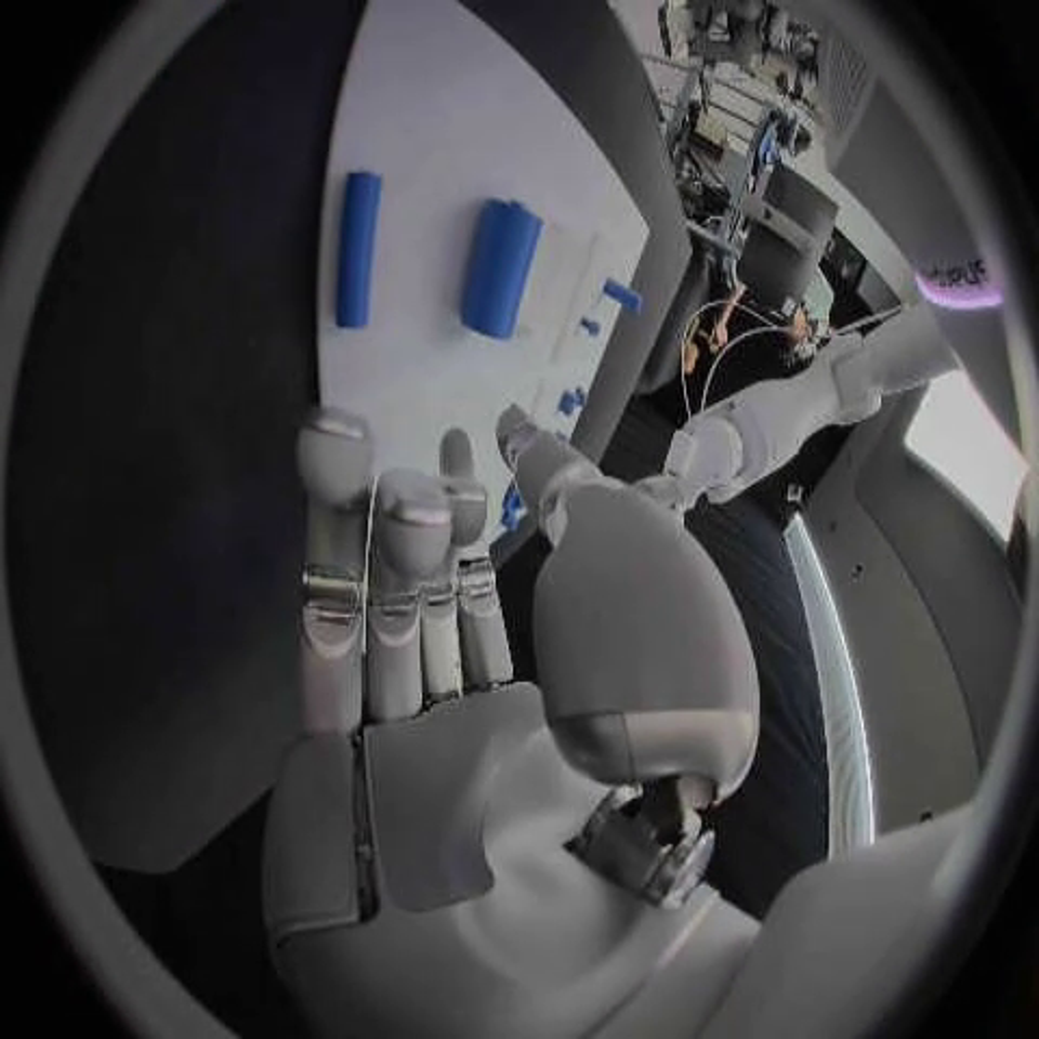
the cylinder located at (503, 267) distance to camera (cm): 12.8
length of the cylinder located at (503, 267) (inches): 2.4
